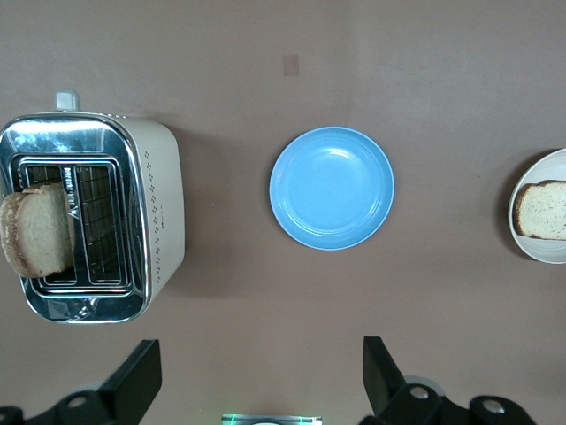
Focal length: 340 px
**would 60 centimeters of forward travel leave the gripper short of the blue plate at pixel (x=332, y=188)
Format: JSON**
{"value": false}

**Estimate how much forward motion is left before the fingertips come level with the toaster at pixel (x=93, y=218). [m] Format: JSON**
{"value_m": 0.246}

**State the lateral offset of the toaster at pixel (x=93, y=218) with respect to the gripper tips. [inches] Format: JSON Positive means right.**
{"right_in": -8.7}

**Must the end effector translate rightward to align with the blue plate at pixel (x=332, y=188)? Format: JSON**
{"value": true}

